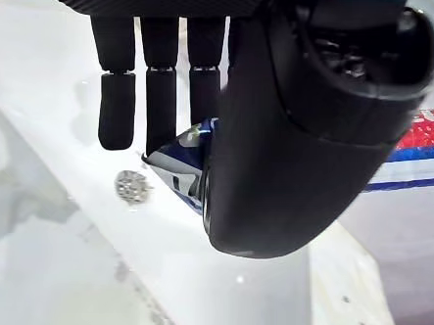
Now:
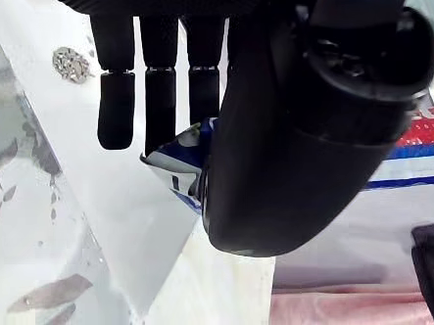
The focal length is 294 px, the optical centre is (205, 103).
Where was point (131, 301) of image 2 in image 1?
out of view
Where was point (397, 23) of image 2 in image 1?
on the gripper
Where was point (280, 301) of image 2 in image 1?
out of view
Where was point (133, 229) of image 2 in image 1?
out of view
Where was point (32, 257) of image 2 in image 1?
out of view
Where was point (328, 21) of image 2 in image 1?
on the gripper
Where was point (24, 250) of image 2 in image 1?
out of view
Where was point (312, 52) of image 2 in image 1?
on the gripper
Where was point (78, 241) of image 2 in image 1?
out of view
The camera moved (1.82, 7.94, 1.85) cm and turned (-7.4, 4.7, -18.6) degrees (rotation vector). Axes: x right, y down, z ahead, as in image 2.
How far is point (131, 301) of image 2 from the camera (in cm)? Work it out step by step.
Same point in image 1: out of view, so can't triangulate
Depth by eye ≈ 21.3 cm
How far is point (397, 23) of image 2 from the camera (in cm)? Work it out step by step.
Same point in image 1: it moves with the camera, so can't triangulate
Depth by eye ≈ 5.5 cm
